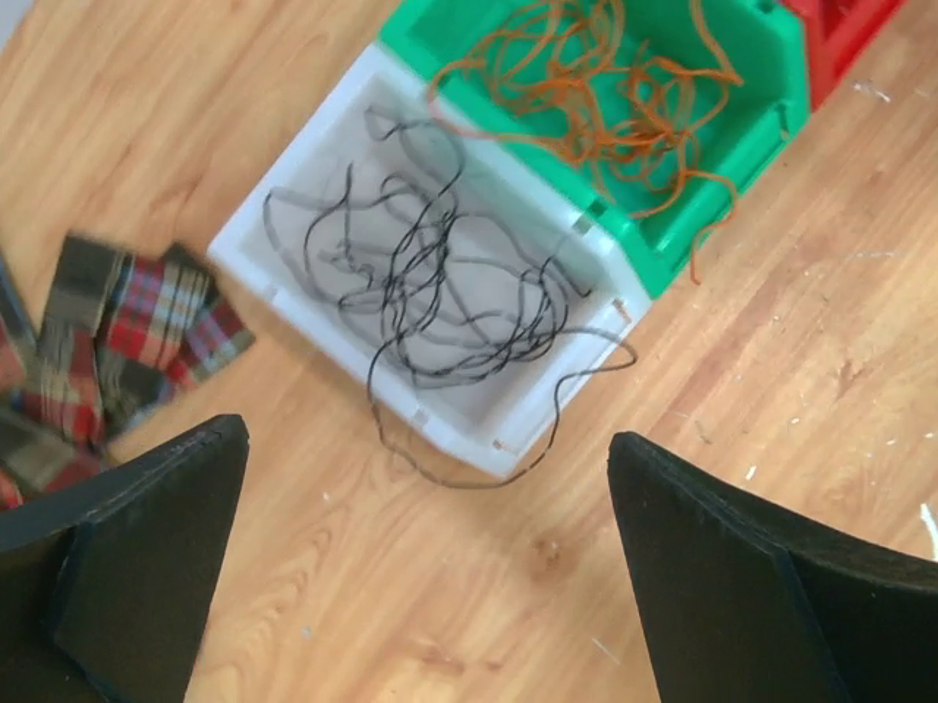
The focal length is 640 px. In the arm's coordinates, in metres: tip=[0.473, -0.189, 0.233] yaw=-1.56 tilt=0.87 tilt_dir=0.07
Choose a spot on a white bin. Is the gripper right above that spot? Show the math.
White bin: at (482, 421)
Going straight down, the gripper lands at: (453, 390)
Gap right in the image ≈ 0.017 m
Gap up in the image ≈ -0.015 m
Image right, in the arm's axes = (cos(yaw), sin(yaw)) = (cos(-1.56), sin(-1.56)) = (0.011, -1.000)
Image up, in the arm's axes = (-sin(yaw), cos(yaw)) = (1.000, 0.011)
Move = gap right × image right + gap up × image up = 0.017 × (0.011, -1.000) + (-0.015) × (1.000, 0.011) = (-0.015, -0.017) m
Target = tip + move = (0.473, -0.189) + (-0.015, -0.017) = (0.458, -0.206) m
Distance to move = √((-0.015)² + (-0.017)²) = 0.023 m
Lined up (within 0.02 m)? 0.023 ≥ 0.02, so no
